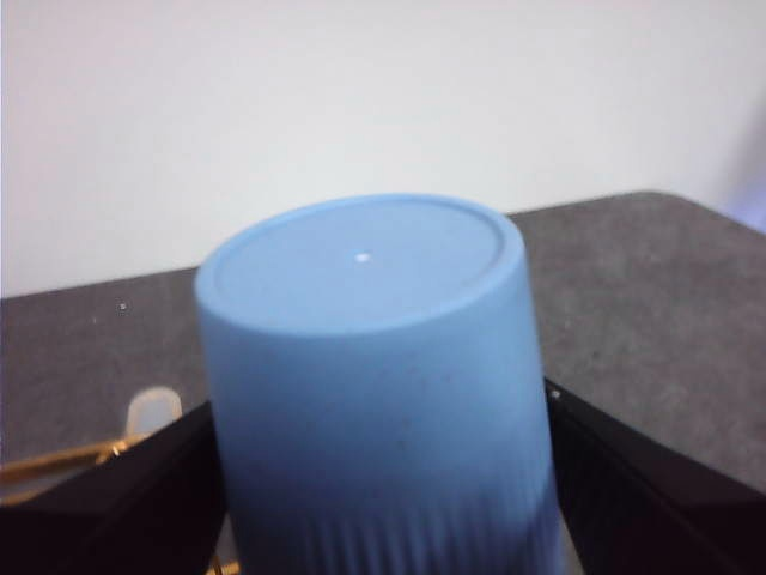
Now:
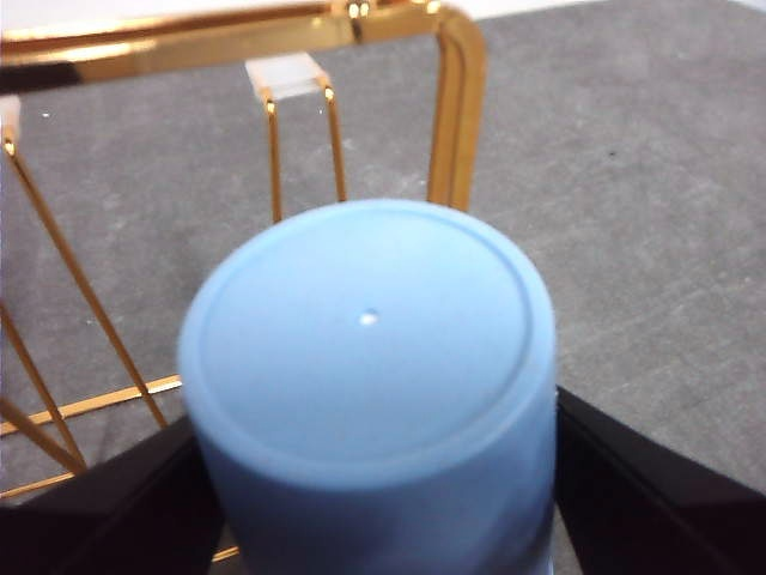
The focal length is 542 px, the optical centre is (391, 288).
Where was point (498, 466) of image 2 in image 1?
moved
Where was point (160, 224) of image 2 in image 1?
hidden
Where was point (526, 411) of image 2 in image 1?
moved
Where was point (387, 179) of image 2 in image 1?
hidden
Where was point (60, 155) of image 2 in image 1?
[135, 345]
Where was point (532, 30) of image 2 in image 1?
[526, 230]
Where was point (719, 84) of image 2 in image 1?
[686, 287]
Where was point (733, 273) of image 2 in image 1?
hidden
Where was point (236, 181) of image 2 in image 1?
hidden
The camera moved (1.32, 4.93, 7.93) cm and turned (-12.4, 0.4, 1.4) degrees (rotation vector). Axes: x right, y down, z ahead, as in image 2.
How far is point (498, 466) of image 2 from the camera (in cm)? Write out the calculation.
Same point in image 1: it moved, so can't triangulate
Depth ≈ 7.5 cm
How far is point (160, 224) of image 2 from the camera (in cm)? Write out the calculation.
Same point in image 1: hidden, so can't triangulate
Depth ≈ 34.0 cm
